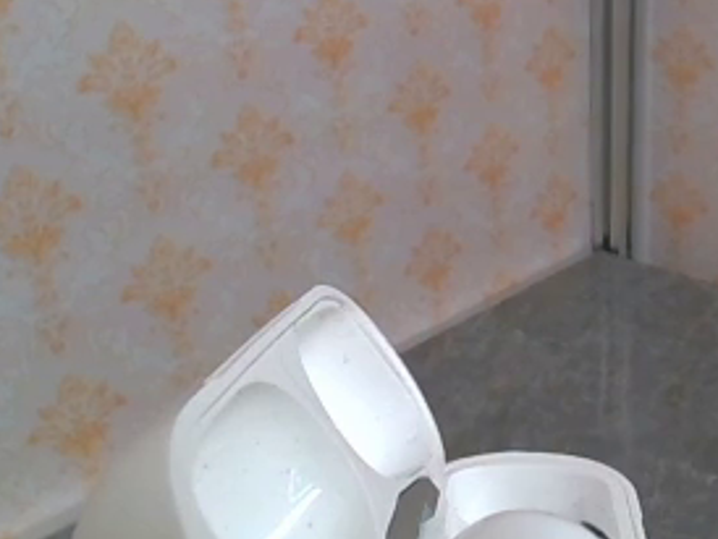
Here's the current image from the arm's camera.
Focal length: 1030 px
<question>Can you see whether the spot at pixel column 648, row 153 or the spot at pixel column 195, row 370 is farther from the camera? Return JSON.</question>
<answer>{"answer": "spot at pixel column 648, row 153"}</answer>
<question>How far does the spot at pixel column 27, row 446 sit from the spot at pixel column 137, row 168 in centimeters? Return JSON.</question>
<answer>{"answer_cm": 16.7}</answer>
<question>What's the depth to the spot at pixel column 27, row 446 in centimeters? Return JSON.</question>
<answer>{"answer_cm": 60.7}</answer>
